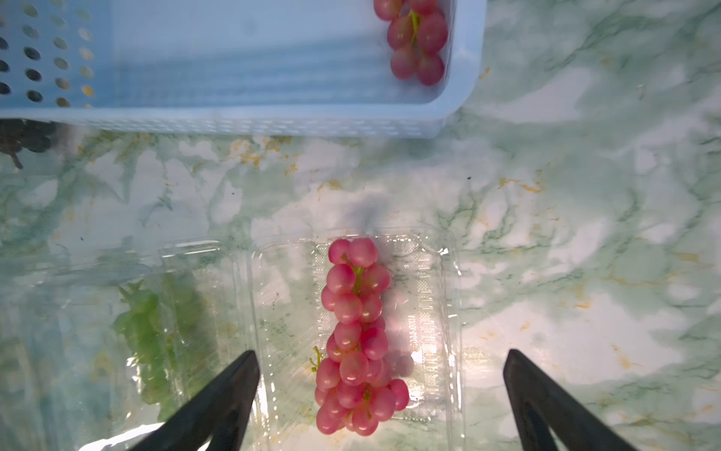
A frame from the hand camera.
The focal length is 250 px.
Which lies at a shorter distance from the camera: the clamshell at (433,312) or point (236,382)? point (236,382)
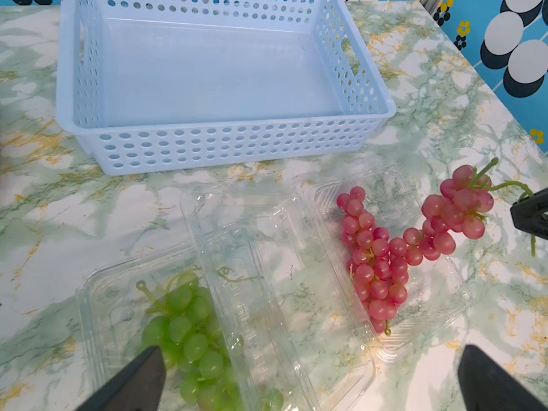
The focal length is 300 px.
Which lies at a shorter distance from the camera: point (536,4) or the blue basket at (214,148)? the blue basket at (214,148)
